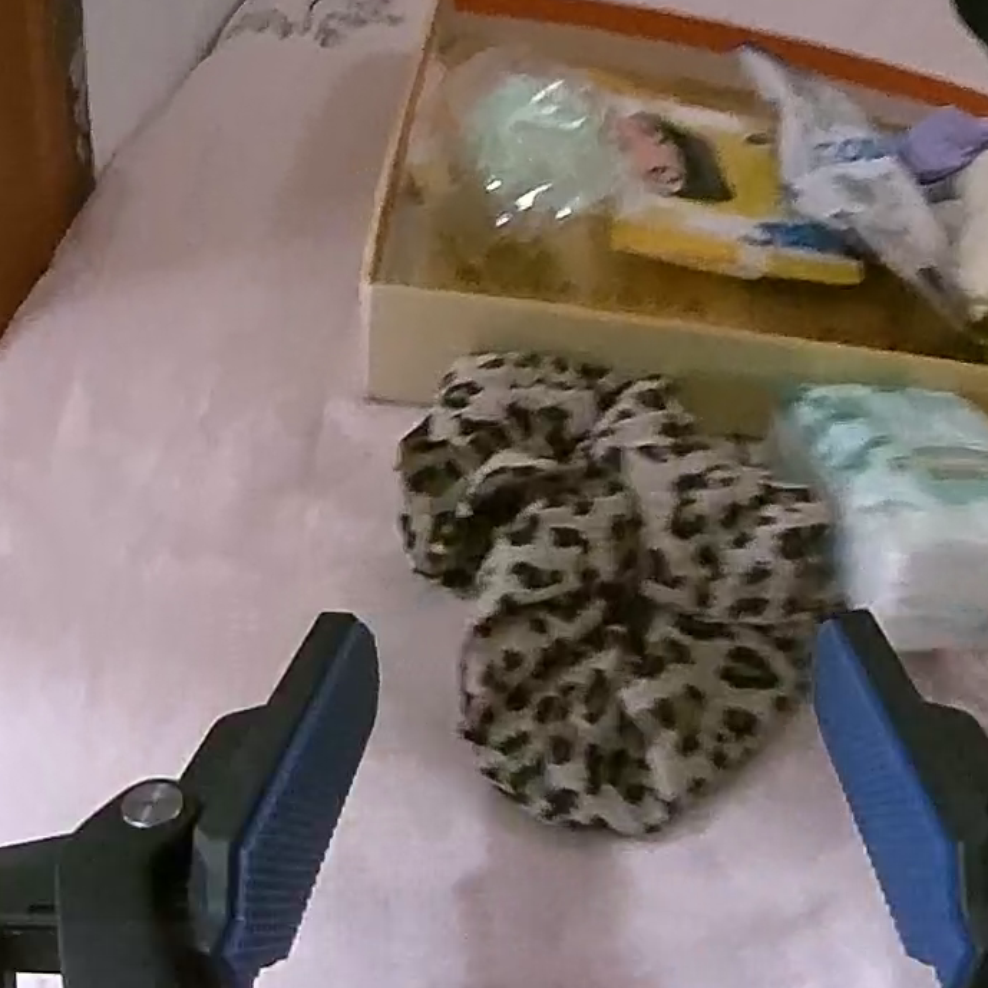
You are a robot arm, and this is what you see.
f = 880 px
Question: Is the breadth of the leopard-print cloth located at [654, 590] smaller than 230 millimetres?
Answer: yes

Question: Please report the distance between the lens and the orange-rimmed cardboard box located at [734, 344]. Roughly is fine. Write numbers in words.
Answer: two hundred one millimetres

Question: Work out how far the orange-rimmed cardboard box located at [734, 344] is from the leopard-print cloth located at [654, 590]. Roughly is fine. Write numbers in words.
Answer: sixty-seven millimetres

